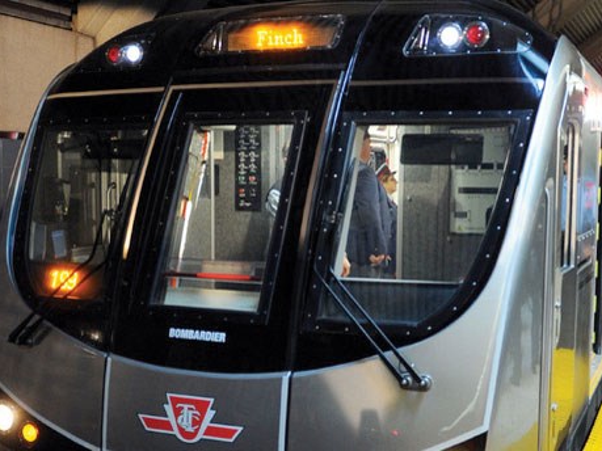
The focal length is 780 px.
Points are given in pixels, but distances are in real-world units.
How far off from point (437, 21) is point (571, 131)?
857 millimetres

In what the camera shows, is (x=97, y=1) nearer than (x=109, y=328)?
No

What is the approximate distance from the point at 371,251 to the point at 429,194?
1.04 ft

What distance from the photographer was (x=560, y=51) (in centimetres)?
283

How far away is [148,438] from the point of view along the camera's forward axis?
2691mm

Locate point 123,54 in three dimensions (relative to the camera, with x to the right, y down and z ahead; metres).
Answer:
(-0.73, -0.71, 3.24)

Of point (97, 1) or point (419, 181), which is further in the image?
point (97, 1)

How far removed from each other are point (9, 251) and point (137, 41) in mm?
1010

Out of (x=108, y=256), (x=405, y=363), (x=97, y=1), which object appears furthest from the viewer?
(x=97, y=1)

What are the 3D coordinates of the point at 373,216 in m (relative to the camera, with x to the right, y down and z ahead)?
(0.29, -0.03, 3.08)

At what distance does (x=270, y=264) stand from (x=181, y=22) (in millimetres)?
1206

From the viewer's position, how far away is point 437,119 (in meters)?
2.69

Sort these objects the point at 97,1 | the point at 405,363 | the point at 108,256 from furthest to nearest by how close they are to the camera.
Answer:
the point at 97,1
the point at 108,256
the point at 405,363

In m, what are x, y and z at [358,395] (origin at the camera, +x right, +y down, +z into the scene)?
(0.19, 0.55, 2.52)

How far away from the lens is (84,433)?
2.81 metres

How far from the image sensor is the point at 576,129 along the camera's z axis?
3.35 metres

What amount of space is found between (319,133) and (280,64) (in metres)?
0.34

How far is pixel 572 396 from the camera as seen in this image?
11.9 ft

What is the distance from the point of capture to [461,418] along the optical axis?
8.10 feet

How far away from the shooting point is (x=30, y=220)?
3.26 meters

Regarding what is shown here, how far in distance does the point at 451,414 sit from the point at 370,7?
5.32 feet

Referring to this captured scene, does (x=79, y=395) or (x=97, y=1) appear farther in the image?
(x=97, y=1)

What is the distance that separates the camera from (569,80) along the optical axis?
294 cm
